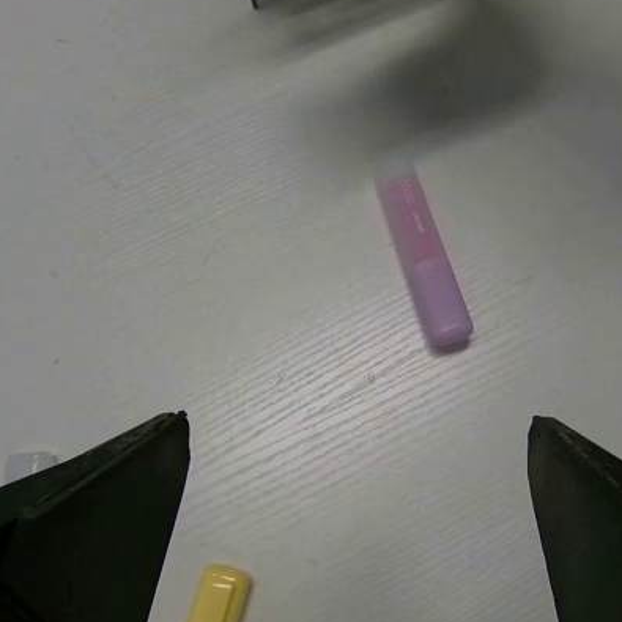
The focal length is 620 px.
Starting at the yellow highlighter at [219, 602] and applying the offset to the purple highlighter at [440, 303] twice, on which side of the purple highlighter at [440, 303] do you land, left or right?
right

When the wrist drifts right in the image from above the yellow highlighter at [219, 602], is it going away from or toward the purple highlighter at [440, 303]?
toward

